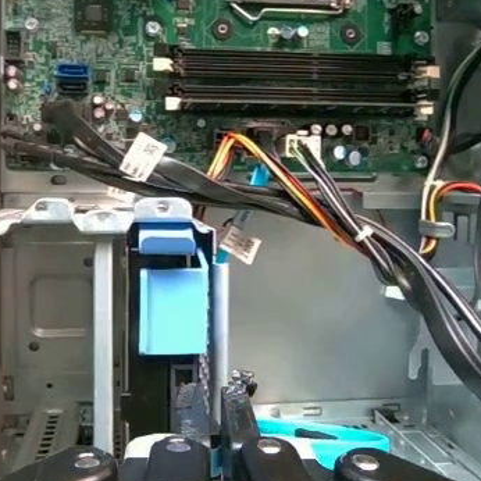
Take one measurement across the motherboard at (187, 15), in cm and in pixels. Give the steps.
Real span ≈ 24.3 cm
Edges: (4, 15), (431, 15)
Span in the image = 431 - 4 = 427 px
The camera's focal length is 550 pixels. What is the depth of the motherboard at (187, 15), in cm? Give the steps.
Distance = focal length × real span / span in the image = 550 × 24.3 / 427 = 31.3 cm
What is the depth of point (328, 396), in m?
0.337
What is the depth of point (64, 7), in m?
0.298
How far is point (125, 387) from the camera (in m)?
0.171
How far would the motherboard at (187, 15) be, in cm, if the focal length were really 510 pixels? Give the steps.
Distance = focal length × real span / span in the image = 510 × 24.3 / 427 = 29.0 cm
